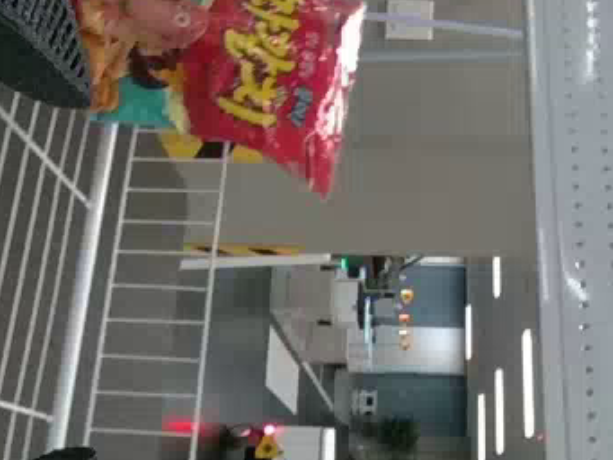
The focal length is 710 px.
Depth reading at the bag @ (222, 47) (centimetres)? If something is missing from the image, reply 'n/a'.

About 51 cm

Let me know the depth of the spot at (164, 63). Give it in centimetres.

About 52 cm

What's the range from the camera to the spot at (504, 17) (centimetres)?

About 178 cm

